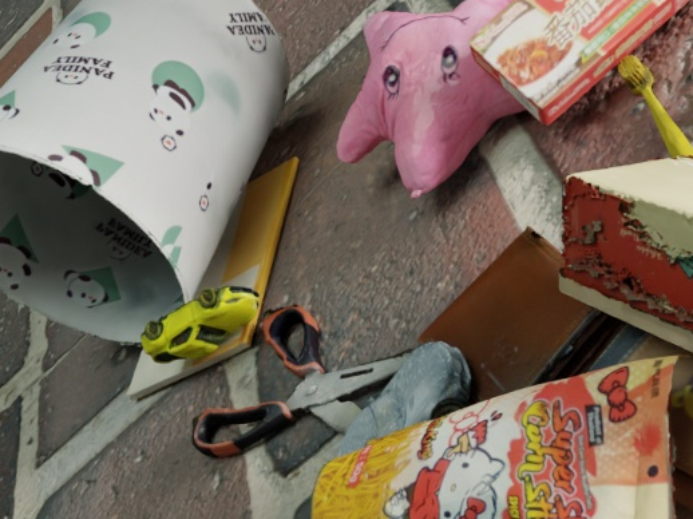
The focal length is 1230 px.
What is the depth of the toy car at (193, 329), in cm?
93.2
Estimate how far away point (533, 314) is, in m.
0.690
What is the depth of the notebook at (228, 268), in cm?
102.9
